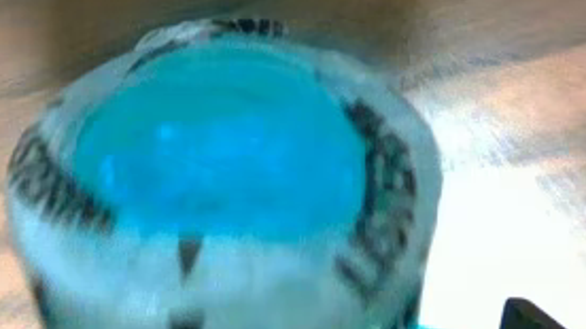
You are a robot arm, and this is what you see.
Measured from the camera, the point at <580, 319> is 151 mm away.
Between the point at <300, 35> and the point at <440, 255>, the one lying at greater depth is the point at <440, 255>.
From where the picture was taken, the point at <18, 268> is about 142 mm away.
